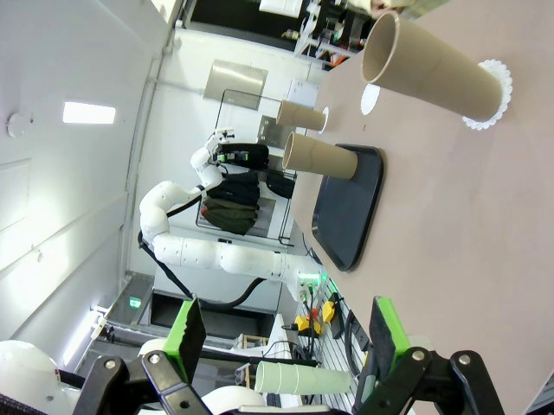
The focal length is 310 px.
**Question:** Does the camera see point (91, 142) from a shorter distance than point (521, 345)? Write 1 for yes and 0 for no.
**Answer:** 0

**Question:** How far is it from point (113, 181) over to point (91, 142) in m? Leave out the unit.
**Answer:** 0.86

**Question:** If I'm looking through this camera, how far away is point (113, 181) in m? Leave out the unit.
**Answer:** 3.50

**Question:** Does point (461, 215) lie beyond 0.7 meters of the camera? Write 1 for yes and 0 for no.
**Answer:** 0

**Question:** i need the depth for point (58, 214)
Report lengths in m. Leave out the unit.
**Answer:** 2.39

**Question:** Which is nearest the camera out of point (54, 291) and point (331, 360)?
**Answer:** point (331, 360)

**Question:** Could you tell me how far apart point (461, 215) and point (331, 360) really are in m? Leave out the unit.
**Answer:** 0.75

